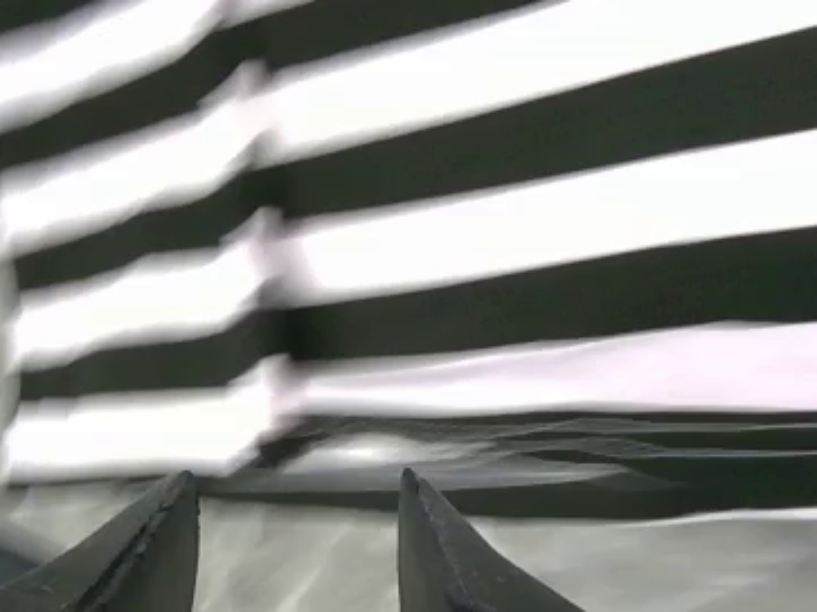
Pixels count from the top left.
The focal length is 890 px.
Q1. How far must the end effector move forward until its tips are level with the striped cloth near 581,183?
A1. Approx. 81 millimeters.

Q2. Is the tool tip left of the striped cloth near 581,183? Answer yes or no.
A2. Yes.

